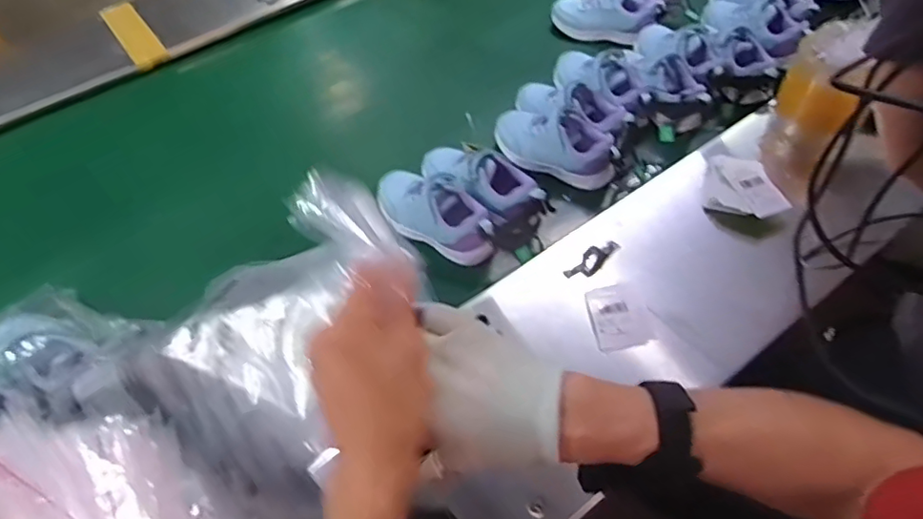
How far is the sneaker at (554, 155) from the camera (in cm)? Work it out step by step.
Edges: (495, 122), (614, 166)
Actual size parallel to the image plane ≈ 17.6 cm
Size in the image = sqrt((614 - 495)^2 + (166 - 122)^2) = 127 px
Focal length ≈ 570 px
Distance = focal length * actual size / size in the image = 570 * 17.6 / 127 = 79.0 cm
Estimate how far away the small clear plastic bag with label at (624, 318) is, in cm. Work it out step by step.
Edges: (611, 285), (627, 348)
Actual size parallel to the image plane ≈ 7.2 cm
Size in the image = sqrt((627 - 611)^2 + (348 - 285)^2) = 65 px
Distance = focal length * actual size / size in the image = 570 * 7.2 / 65 = 63.1 cm
